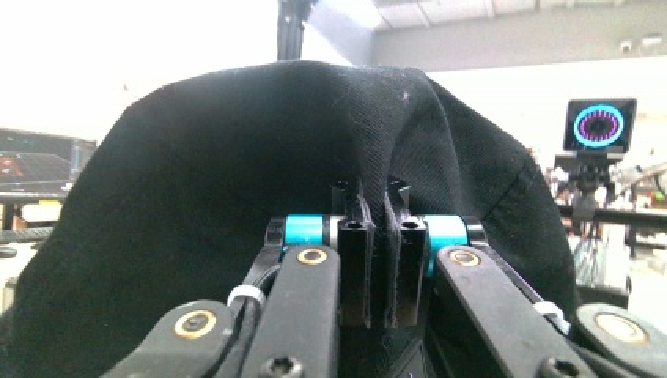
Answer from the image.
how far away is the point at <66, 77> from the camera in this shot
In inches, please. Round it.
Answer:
Depth: 100 inches.
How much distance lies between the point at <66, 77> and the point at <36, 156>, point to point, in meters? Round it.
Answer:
Close to 1.43 meters.
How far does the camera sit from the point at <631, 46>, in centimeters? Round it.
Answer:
465 centimeters.
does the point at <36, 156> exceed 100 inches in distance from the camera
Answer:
no
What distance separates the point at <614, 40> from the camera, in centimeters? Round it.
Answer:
473 centimeters.
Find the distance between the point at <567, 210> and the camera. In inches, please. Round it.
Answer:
35 inches from the camera.
